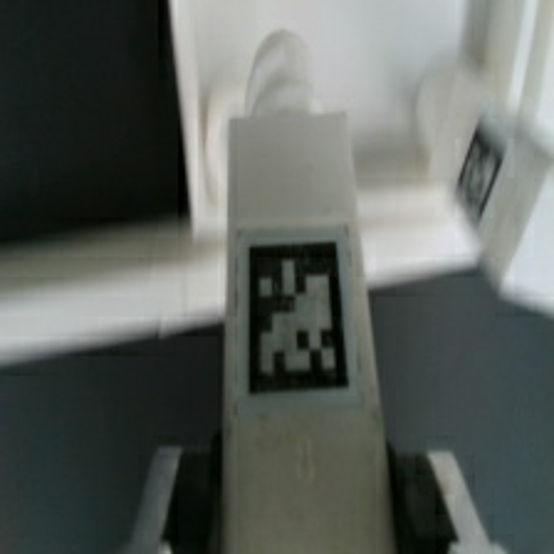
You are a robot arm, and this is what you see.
**Pick the farther one: pixel <184, 147> or pixel <199, 471>.**
Pixel <184, 147>.

**camera distance: pixel <443, 176> less than pixel <525, 342>?**
Yes.

**Compare the depth of pixel <35, 325> and pixel <431, 441>; which is closer to the camera?**
Pixel <35, 325>.

**Let me know the depth of pixel <221, 137>. Roughly is fine.**
21 cm.

